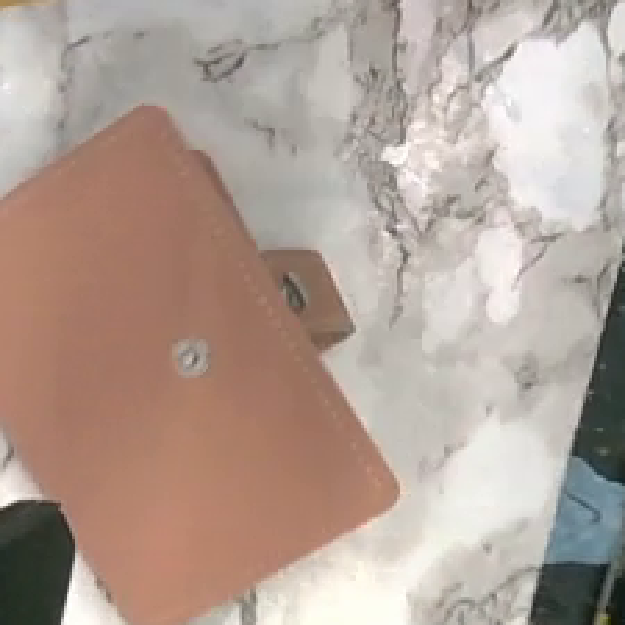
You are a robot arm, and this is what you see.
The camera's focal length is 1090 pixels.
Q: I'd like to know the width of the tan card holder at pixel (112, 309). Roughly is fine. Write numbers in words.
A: nine centimetres
